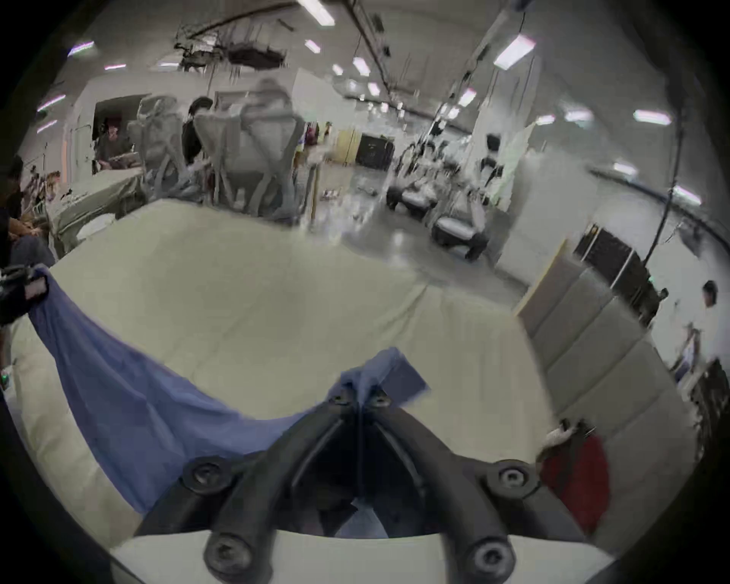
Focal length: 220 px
What's the depth of pixel column 416, row 220 in this frame in centimetres? Leave out the unit. 316
What distance is pixel column 432, row 266 from the camera at in centimetres? Leave out the unit. 204
Quick one: depth of pixel column 496, row 296 in centimetres? Leave out the unit. 195
Depth reading at pixel column 323, row 183 in centimetres? Leave out the unit. 363
Please report the distance between the lens and pixel column 466, row 377. Use centimetres. Leave out the unit. 47
How far is pixel column 496, row 276 from me, looking through this camera in centimetres? Leave out the unit. 234
